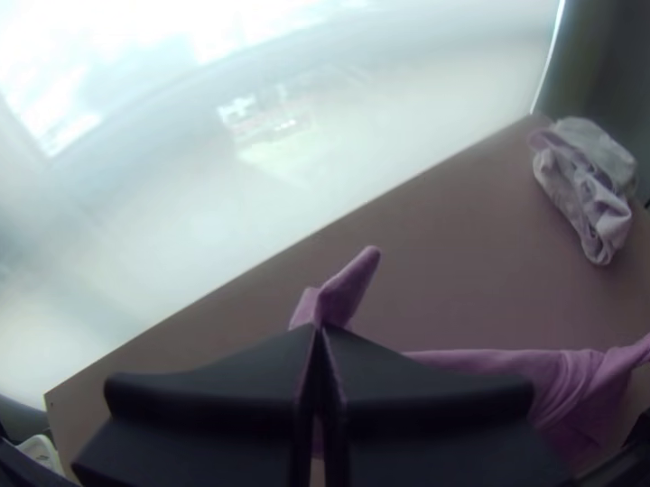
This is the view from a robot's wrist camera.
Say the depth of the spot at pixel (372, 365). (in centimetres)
5.8 cm
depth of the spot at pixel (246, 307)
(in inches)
15.6 in
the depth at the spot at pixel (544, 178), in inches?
16.3 in
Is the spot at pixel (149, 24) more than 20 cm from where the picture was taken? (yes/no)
yes
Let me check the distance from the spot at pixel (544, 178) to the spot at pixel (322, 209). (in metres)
0.435 m
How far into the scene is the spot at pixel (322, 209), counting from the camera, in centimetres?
64.1 cm
